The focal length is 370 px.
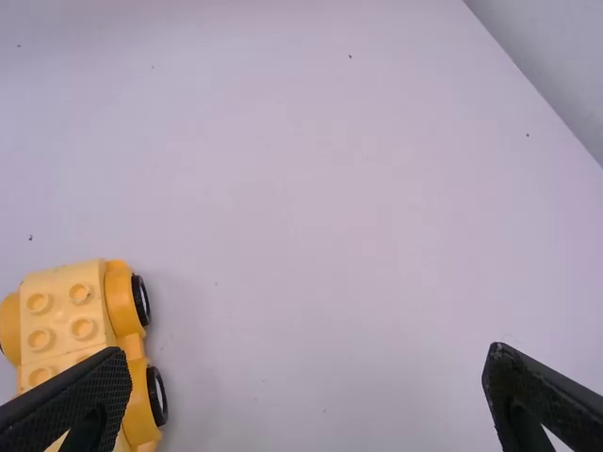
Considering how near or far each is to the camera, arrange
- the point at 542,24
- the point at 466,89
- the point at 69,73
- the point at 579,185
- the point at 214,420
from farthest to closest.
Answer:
1. the point at 542,24
2. the point at 466,89
3. the point at 579,185
4. the point at 69,73
5. the point at 214,420

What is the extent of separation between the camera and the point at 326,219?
250mm

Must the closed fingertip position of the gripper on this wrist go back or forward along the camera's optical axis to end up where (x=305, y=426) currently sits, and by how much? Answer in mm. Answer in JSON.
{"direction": "forward", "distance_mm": 93}

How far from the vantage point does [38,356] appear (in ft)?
0.49

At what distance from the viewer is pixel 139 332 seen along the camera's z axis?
0.18 m

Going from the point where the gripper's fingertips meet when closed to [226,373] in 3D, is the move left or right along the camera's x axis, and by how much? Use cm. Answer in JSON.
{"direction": "left", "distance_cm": 4.1}

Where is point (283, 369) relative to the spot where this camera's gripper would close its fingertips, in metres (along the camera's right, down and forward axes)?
(-0.011, 0.041, 0.105)

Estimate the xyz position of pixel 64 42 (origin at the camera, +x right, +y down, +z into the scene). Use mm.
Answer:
(-189, -149, 291)

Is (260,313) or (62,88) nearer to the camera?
(260,313)

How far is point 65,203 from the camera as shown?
8.88 inches

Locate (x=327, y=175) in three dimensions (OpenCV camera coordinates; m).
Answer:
(0.018, -0.040, 0.269)

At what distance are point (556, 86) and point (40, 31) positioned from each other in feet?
1.56

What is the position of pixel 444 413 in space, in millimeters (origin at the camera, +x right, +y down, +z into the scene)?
(78, 101, 202)

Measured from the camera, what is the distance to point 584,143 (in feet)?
1.17

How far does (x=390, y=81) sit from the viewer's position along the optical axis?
0.33m

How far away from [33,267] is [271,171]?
154 mm

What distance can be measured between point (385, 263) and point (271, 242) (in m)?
0.07

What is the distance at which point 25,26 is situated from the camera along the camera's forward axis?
29.3cm

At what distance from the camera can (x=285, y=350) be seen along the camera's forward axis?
8.06 inches

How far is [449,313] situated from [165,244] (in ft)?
0.59

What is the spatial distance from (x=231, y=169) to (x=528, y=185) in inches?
9.35

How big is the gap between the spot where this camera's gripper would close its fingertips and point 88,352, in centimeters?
11.0

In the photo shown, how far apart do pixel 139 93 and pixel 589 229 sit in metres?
0.36

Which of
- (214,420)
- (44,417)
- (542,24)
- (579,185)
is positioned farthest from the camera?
(542,24)

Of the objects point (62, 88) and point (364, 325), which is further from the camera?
point (62, 88)

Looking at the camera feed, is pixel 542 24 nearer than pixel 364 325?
No

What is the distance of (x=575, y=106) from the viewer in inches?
14.17
